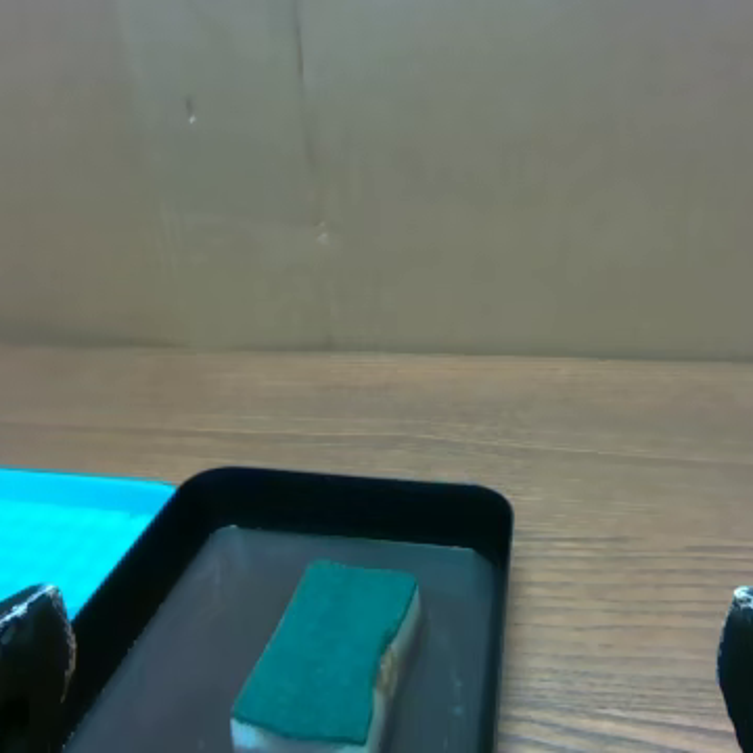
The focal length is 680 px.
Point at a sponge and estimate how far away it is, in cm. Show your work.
Pixel: (321, 689)
Edge pixels: (269, 645), (396, 686)
Size in pixels = sqrt((396 - 269)**2 + (686 - 645)**2) = 133 px
Real size ~ 5.6 cm
Depth = focal length * real size / size in pixels = 680 * 5.6 / 133 = 28.6 cm
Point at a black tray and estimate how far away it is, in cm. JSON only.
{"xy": [176, 620], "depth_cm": 34.4}
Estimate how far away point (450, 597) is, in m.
0.351
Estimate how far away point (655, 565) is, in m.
0.369
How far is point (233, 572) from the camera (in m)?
0.377
